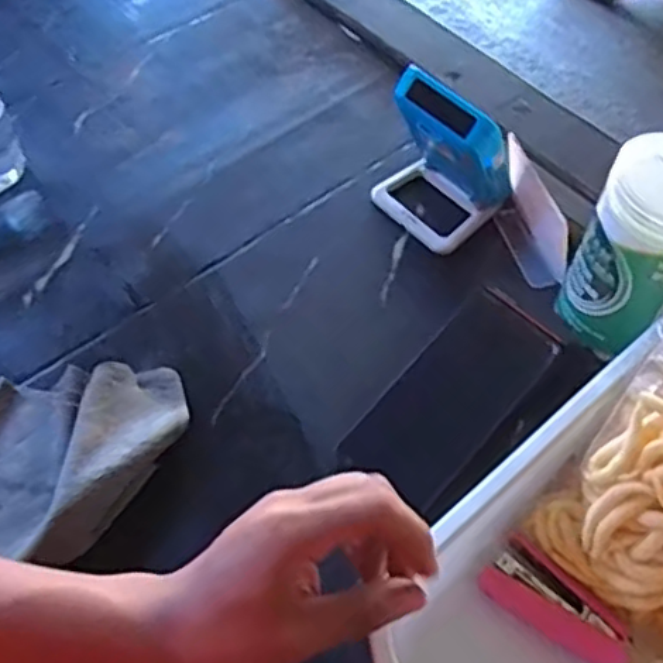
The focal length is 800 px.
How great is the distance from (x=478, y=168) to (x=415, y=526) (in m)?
0.336

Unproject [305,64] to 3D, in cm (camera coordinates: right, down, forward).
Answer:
(-2.8, -28.5, 83.8)

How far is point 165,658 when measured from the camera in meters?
0.392

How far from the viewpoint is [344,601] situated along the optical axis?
0.397 m

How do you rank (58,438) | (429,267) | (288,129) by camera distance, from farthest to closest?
1. (288,129)
2. (429,267)
3. (58,438)

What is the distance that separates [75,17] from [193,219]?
322mm

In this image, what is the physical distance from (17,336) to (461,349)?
35.4 centimetres

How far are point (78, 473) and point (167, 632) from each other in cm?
19.0

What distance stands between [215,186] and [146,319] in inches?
5.88

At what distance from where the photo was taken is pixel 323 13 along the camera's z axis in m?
0.876

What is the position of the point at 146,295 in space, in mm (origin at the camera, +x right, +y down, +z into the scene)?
(-156, -31, 676)

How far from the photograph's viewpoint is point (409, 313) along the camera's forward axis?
66.1 centimetres

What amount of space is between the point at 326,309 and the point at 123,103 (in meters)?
0.329

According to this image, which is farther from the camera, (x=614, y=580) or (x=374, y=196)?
(x=374, y=196)

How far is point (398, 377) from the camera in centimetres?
59.9

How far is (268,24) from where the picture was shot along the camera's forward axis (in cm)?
86.9

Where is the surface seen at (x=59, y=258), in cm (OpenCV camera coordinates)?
(-23.2, -6.3, 68.8)

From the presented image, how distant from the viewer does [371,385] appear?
0.605 metres

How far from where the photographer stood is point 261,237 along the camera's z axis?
711 mm

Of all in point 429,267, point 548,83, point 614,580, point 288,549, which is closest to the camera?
point 288,549

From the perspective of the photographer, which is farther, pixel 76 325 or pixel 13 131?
pixel 13 131

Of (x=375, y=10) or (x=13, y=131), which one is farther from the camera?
(x=375, y=10)

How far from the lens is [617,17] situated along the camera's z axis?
242.2 centimetres
